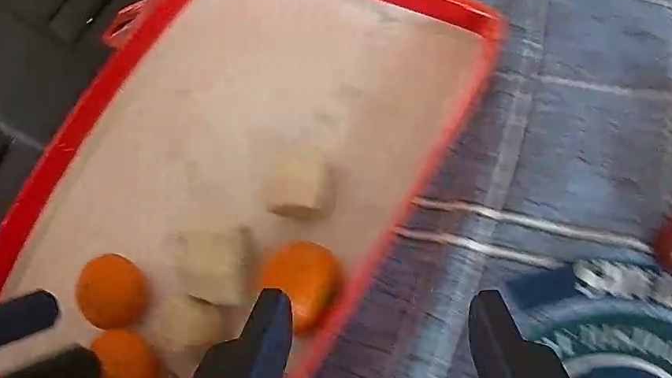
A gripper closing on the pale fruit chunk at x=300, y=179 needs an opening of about 3 centimetres.
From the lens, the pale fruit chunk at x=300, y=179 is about 20 centimetres away.
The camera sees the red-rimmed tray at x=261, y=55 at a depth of 26 centimetres.
